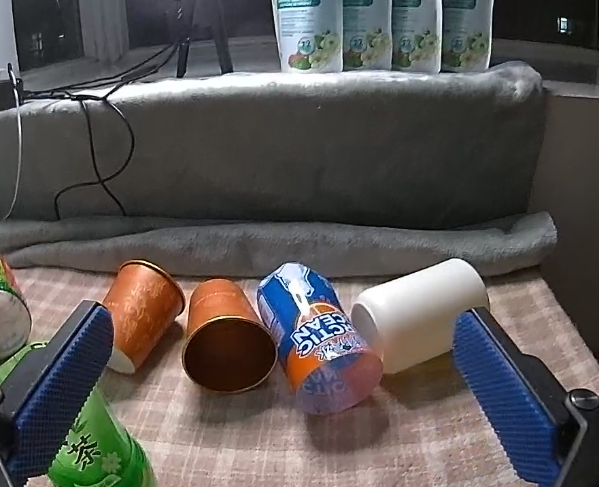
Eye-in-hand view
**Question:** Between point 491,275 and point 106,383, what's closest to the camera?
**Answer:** point 106,383

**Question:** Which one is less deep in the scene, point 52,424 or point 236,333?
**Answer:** point 52,424

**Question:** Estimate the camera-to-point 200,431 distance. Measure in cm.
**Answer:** 28.2

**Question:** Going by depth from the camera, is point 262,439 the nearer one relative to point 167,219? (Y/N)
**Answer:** Y

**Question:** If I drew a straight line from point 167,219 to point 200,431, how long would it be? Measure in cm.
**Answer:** 26.2

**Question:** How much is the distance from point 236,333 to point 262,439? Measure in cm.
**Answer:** 9.3

